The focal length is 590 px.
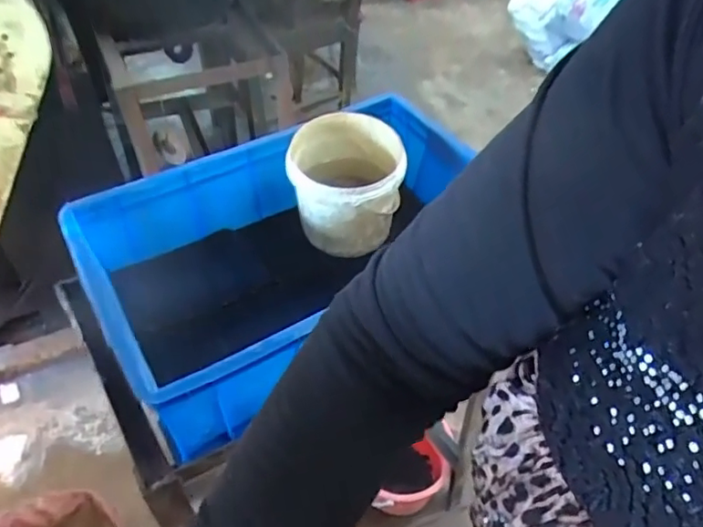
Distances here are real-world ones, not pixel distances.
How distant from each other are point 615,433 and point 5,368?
155.7 cm

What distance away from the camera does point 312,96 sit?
8.788ft

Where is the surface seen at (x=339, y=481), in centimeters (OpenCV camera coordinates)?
(-0.6, 11.5, 30.8)

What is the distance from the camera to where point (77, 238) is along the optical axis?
0.725 metres

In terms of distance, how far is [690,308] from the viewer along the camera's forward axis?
18.9 cm

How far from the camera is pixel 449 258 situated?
0.847 feet

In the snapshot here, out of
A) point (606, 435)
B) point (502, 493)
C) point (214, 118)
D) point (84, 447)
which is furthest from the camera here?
point (214, 118)

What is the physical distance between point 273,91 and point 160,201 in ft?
5.816

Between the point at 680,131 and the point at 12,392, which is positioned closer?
the point at 680,131

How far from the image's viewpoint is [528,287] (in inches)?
9.72

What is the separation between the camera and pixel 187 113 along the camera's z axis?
1.772 meters

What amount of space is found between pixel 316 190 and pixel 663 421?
601mm

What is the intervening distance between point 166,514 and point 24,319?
103.0cm

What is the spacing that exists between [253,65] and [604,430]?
1263 millimetres

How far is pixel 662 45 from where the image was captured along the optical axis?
19.5cm

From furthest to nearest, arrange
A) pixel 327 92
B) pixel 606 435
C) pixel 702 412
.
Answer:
pixel 327 92, pixel 606 435, pixel 702 412

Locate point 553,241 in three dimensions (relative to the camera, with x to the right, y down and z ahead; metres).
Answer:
(0.082, -0.009, 0.236)

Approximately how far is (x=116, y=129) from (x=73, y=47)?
71.0 centimetres

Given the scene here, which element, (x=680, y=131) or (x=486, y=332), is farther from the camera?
(x=486, y=332)

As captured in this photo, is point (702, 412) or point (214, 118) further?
point (214, 118)

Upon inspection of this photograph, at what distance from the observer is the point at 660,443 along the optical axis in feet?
0.613

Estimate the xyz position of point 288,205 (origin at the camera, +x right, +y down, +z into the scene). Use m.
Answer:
(-0.100, -0.093, 0.935)

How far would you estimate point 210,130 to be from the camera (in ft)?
7.233
